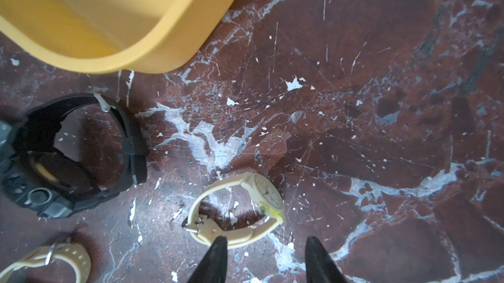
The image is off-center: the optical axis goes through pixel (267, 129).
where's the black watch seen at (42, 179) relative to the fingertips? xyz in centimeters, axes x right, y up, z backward (-13.2, 2.3, -2.4)
